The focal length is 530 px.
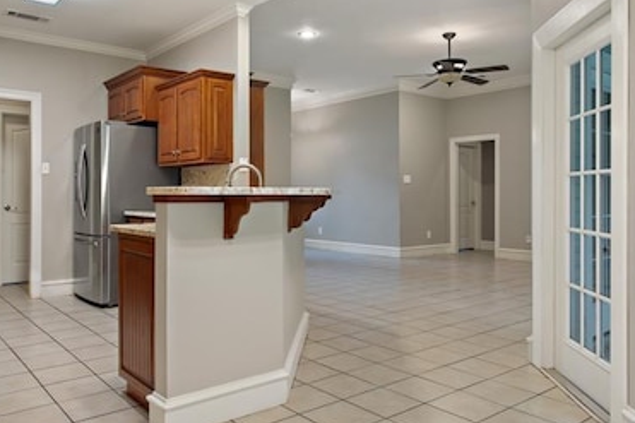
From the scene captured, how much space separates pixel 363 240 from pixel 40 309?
5.56m

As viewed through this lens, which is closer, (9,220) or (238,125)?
(238,125)

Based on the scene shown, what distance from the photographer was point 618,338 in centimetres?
230

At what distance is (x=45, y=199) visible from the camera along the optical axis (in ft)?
17.1

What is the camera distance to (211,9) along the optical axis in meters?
4.47

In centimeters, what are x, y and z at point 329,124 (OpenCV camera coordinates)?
(20, -162, 971)

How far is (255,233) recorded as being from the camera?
2493 mm

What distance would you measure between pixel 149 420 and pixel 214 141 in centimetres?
267

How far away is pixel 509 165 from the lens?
331 inches

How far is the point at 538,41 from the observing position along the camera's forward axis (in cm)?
310

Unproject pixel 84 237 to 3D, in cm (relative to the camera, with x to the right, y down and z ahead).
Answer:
(-229, 25, 503)

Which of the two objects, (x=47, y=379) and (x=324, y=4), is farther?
(x=324, y=4)

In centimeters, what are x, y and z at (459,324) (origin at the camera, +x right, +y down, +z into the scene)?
(112, 89, 431)

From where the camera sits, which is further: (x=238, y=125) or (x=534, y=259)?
(x=238, y=125)

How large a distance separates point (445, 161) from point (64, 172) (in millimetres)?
6196

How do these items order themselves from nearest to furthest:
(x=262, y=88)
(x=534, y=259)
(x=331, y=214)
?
(x=534, y=259), (x=262, y=88), (x=331, y=214)

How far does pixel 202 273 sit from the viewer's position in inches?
90.9

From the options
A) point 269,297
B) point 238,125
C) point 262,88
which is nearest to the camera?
point 269,297

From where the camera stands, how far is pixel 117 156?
4.81m

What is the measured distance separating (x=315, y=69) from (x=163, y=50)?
263 centimetres

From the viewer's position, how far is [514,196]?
27.4ft

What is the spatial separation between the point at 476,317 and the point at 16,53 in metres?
4.96

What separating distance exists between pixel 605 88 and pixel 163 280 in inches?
89.8
